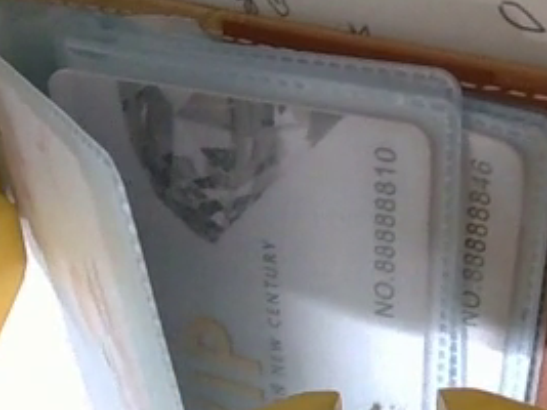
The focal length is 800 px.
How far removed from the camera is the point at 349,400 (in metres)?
0.12

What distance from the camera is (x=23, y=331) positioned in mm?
170

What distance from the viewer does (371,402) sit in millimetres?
116

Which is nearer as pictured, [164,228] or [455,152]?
[455,152]

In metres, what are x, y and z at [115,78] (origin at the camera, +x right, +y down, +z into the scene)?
(-0.020, -0.016, 0.106)

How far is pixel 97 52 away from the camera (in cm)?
10.9

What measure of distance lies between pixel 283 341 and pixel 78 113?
0.04 m

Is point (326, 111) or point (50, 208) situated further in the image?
point (50, 208)

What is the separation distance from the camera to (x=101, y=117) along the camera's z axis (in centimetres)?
11.0

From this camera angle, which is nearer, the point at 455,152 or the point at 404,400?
the point at 455,152

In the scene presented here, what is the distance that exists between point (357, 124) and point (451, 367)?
0.126ft

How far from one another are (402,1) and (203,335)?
0.06 m

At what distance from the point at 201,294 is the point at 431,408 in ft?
0.12

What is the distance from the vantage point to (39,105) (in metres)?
0.10

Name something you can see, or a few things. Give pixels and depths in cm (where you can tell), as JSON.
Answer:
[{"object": "clear sleeve leaf", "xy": [78, 247]}, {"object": "grey credit card", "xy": [316, 247], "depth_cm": 10.4}]

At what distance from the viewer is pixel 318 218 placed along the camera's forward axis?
0.10 m

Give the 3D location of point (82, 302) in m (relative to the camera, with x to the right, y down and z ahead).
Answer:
(-0.027, 0.014, 0.123)

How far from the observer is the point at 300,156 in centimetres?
9.8
